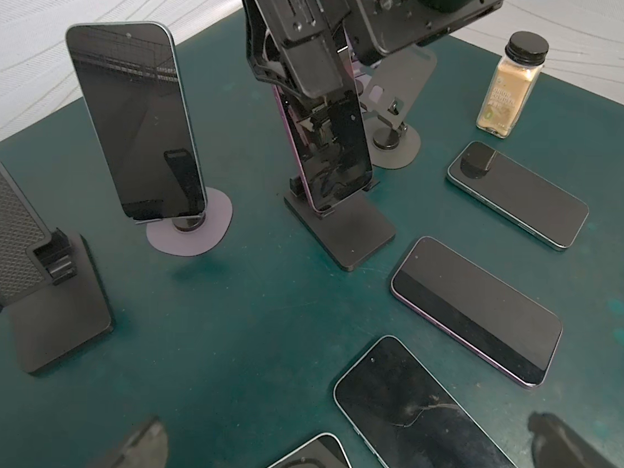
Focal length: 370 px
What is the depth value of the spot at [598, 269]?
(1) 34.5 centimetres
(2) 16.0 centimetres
(1)
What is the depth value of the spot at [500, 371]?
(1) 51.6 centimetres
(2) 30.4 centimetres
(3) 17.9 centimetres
(2)
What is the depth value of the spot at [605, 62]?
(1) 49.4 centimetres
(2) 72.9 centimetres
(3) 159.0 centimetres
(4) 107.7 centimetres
(1)
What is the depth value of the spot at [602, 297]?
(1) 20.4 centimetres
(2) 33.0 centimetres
(2)
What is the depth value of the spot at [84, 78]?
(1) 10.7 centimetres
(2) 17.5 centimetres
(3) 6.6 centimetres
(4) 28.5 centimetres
(4)
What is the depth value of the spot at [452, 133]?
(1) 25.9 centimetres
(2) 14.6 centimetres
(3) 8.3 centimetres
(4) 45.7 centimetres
(4)
